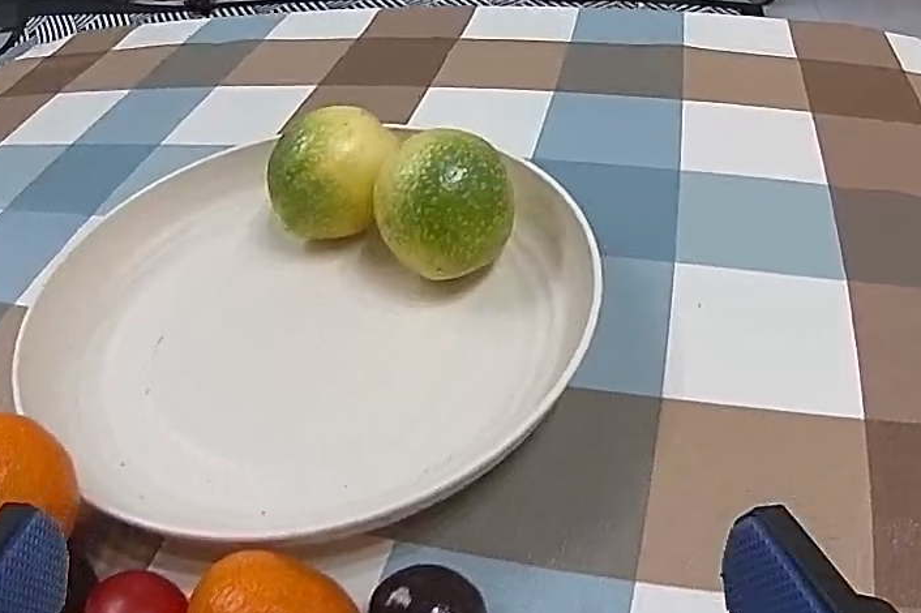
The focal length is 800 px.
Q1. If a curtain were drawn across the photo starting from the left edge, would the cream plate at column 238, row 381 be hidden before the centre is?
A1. Yes.

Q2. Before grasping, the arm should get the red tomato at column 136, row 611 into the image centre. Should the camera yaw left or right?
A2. Left.

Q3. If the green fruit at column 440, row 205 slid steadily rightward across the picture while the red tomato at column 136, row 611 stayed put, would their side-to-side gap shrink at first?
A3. No.

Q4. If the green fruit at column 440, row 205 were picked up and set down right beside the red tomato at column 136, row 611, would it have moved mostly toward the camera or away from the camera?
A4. Toward the camera.

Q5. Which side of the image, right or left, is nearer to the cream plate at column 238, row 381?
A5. Left.

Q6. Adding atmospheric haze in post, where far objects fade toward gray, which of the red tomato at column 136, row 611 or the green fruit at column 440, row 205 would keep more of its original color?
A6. The red tomato.

